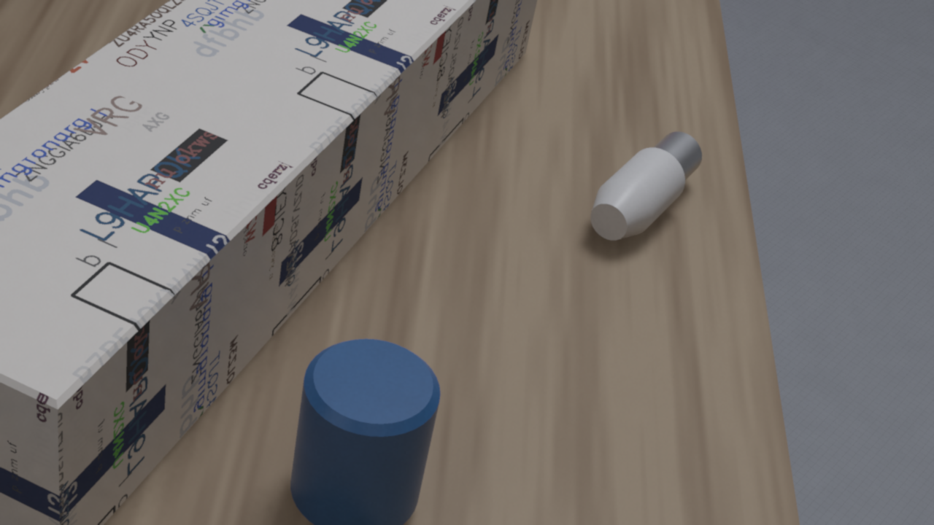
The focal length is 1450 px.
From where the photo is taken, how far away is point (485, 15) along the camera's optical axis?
1.061ft

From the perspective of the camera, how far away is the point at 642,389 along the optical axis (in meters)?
0.281

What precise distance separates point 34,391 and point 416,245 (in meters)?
0.114

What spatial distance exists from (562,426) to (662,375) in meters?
0.027

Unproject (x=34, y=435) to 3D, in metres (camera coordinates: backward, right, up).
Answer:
(-0.208, -0.062, -0.025)

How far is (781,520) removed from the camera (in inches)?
10.23

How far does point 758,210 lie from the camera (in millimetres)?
2013

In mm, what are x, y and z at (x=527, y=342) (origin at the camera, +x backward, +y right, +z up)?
(-286, 12, -16)

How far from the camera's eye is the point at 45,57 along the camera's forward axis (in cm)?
33.4

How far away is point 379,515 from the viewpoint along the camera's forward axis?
23.6 cm

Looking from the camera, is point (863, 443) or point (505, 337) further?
point (863, 443)

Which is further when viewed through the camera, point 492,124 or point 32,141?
point 492,124

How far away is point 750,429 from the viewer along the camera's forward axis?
27.7 centimetres

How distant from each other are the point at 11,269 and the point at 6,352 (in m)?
0.018

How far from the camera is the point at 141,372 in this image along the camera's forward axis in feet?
0.735

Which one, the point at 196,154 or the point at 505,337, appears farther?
the point at 505,337

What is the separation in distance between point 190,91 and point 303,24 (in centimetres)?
3.5
